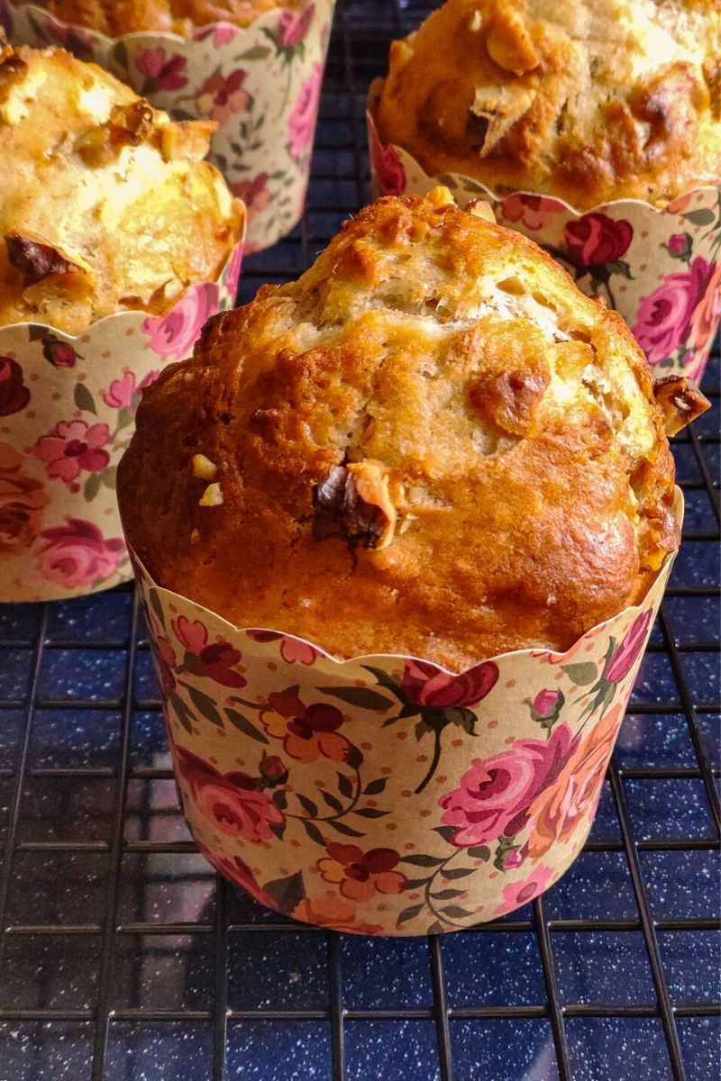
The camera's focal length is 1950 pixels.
Prompt: Tell me the width of the chopped nut on crust at (355, 506) in the real world. Answer in cm.
Response: 1.1

Prompt: I'm wondering how far the chopped nut on crust at (355, 506) is from the brown paper muffin case at (390, 767). Answer in cm.
Response: 3.6

Prompt: Depth reading at the brown paper muffin case at (390, 767) (cm)?
Response: 25.9

Prompt: Estimate the camera's range to the chopped nut on crust at (355, 506). Answer in cm.
Response: 24.9

